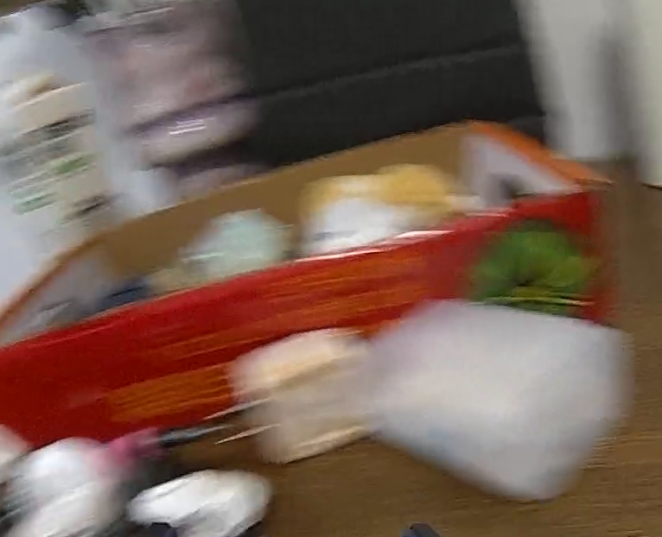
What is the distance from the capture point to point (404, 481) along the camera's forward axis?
226 mm

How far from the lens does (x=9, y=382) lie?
280 mm

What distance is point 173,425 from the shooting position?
0.281m

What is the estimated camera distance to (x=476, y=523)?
0.196 meters

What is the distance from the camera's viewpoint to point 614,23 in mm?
538

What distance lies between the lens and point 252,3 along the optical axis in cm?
52.1

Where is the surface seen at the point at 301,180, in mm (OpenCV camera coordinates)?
(-21, -62, 453)

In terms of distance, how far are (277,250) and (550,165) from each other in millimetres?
175

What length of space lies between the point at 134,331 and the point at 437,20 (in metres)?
0.356

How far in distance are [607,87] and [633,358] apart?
0.397 meters

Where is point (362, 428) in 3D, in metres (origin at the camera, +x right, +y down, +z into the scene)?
(0.013, 0.065, 0.254)

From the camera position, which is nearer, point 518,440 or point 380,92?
point 518,440

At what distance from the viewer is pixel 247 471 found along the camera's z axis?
25.5 centimetres

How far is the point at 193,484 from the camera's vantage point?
8.45 inches

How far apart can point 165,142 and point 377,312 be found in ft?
1.269

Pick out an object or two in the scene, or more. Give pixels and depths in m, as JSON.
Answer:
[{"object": "red box", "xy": [276, 301], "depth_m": 0.254}]

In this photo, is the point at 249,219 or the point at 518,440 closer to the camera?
the point at 518,440

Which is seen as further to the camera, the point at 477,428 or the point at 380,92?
the point at 380,92
